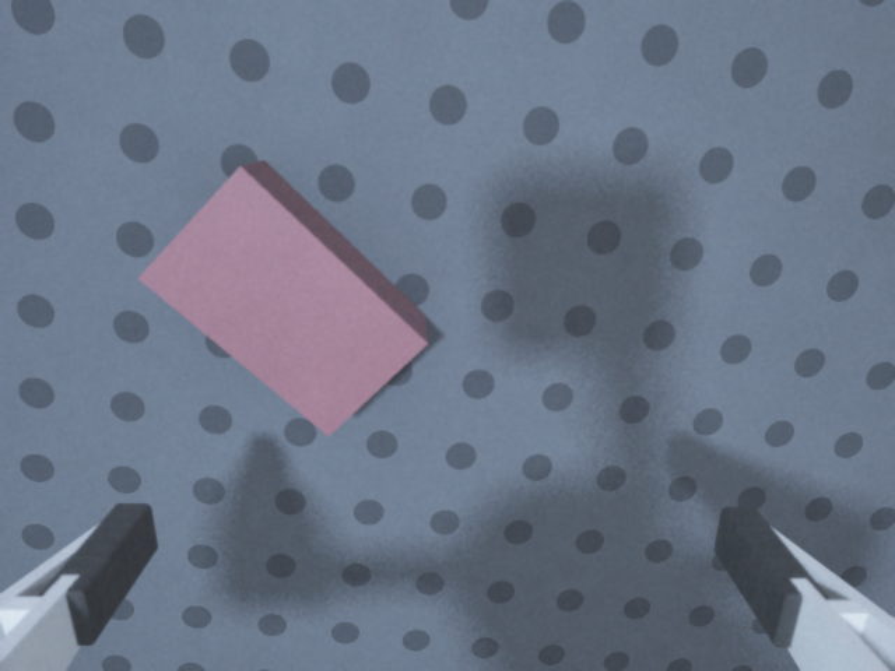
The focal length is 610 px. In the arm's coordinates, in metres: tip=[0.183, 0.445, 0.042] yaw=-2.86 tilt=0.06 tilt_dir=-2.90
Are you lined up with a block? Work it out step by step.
Block: pixel (288, 297)
Spot straight below the gripper: (426, 394)
Error right in the picture ≈ -0.032 m
Error up in the picture ≈ 0.034 m
Picture right, in the arm's axes = (cos(yaw), sin(yaw)) = (cos(-2.86), sin(-2.86)) = (-0.961, -0.278)
Picture up, in the arm's axes = (-sin(yaw), cos(yaw)) = (0.278, -0.961)
Move = error right · picture right + error up · picture up = -0.032 · (-0.961, -0.278) + 0.034 · (0.278, -0.961) = (0.040, -0.024) m
New position = tip + move = (0.183, 0.445) + (0.040, -0.024) = (0.223, 0.421) m
Distance to move = √(0.040² + (-0.024)²) = 0.047 m
Lined up (within 0.02 m)? 0.047 ≥ 0.02, so no
